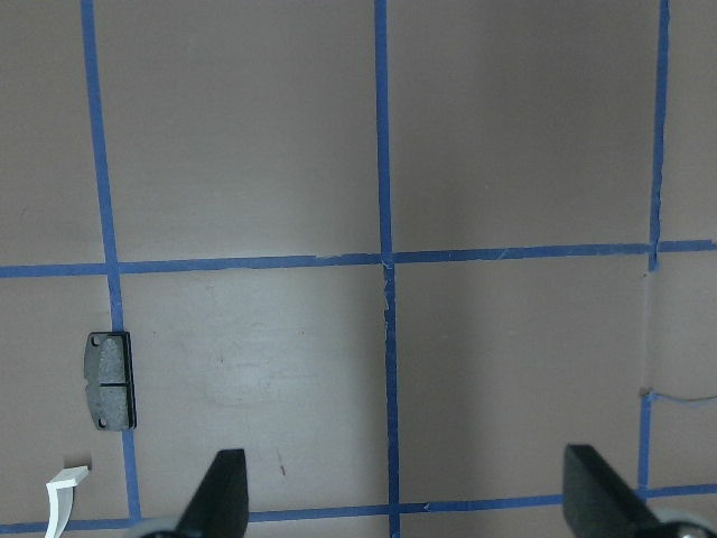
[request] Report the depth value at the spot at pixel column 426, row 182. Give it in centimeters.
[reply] about 45.5 cm
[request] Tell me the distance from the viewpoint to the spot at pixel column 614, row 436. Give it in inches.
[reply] about 19.5 in
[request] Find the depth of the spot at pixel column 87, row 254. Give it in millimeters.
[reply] about 450 mm
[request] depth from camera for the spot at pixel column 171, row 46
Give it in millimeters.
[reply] about 431 mm
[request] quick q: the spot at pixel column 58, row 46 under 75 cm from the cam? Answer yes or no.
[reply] yes
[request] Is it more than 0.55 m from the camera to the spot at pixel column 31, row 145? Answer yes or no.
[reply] no
